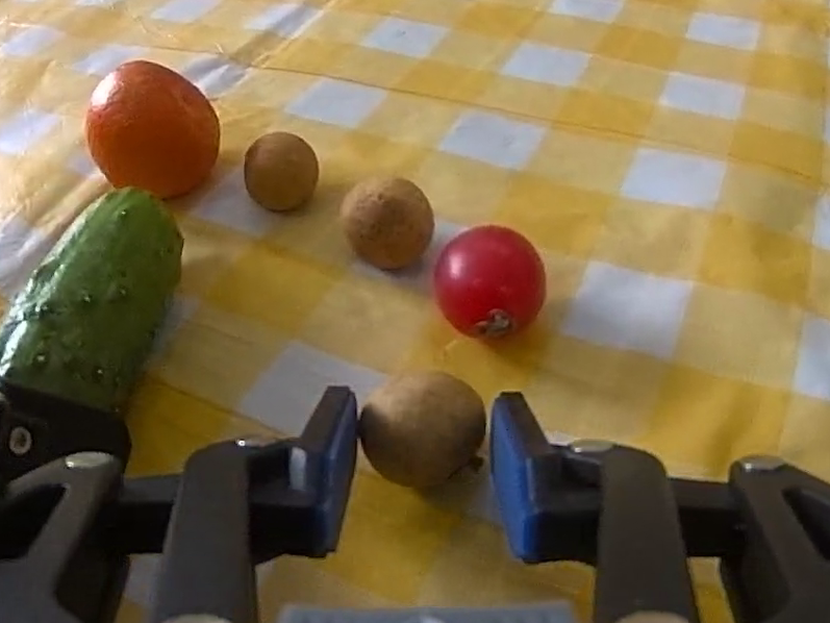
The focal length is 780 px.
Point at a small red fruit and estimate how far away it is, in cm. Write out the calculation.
Location: (487, 277)
Edges: (489, 225), (489, 339)
Size in the image = 339 - 225 = 114 px
Physical size: about 2.9 cm
Depth = focal length * physical size / size in the image = 780 * 2.9 / 114 = 19.8 cm
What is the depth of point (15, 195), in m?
0.265
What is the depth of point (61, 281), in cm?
17.6
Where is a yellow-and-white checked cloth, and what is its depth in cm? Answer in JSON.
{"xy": [805, 165], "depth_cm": 24.4}
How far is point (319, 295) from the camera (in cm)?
21.8
